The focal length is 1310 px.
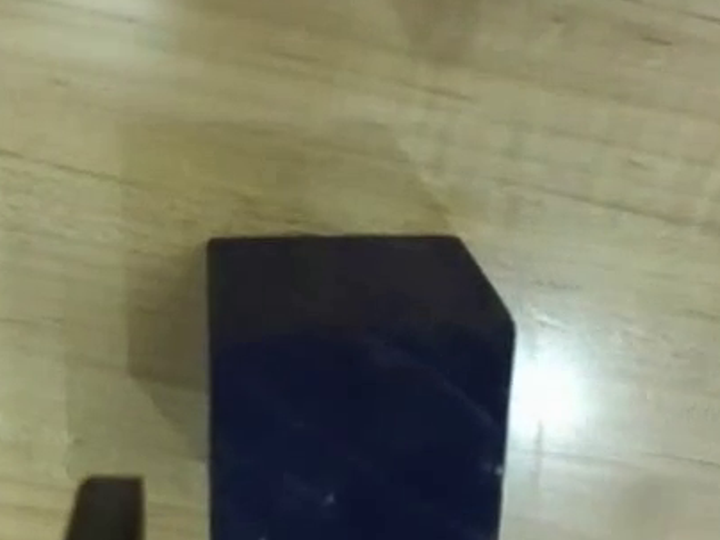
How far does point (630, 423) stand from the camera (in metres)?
0.280

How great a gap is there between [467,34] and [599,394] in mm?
81

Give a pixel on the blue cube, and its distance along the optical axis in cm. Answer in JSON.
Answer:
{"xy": [357, 435], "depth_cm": 21.9}

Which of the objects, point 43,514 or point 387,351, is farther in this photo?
point 43,514

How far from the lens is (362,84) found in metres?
0.251

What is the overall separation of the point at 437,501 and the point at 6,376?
0.094 meters

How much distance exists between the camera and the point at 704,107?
26.0cm

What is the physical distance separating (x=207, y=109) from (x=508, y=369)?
0.077 meters

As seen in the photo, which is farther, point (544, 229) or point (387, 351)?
point (544, 229)

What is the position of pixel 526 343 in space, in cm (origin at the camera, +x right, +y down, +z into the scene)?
(3.4, 1.5, 27.1)

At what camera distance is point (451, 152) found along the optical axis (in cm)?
25.6

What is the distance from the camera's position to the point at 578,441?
28.0cm

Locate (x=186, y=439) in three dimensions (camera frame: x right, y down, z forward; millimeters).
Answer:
(-36, 35, 269)

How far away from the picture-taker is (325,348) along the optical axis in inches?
8.48

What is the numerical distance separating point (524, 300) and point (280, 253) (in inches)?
2.08

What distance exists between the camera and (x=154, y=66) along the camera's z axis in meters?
0.245

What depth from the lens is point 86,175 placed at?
0.819 feet

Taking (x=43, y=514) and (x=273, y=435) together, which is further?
(x=43, y=514)
